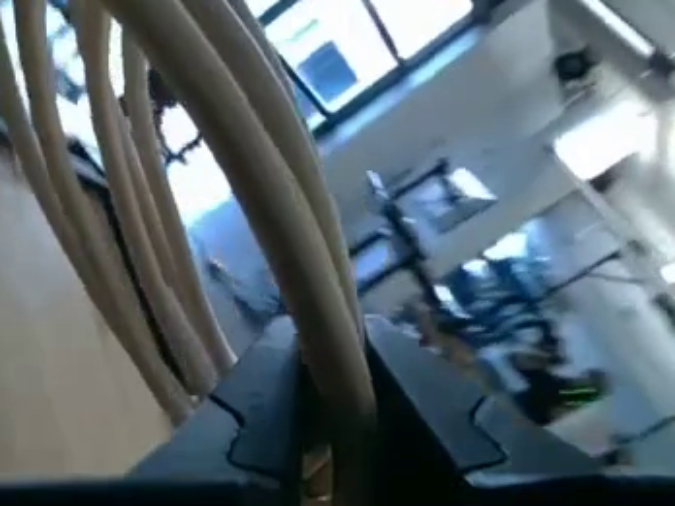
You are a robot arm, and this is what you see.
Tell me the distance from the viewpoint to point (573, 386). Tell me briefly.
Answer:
From the viewpoint of this photo, point (573, 386) is 3542 mm away.
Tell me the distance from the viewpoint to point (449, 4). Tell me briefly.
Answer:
From the viewpoint of this photo, point (449, 4) is 5167 mm away.
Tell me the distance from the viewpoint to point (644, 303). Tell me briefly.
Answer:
From the viewpoint of this photo, point (644, 303) is 4505 mm away.
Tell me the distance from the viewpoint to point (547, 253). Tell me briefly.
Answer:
From the viewpoint of this photo, point (547, 253) is 4888 mm away.
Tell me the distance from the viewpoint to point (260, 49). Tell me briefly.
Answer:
From the viewpoint of this photo, point (260, 49) is 87 mm away.
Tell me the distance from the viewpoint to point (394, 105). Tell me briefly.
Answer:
From the viewpoint of this photo, point (394, 105) is 5621 mm away.
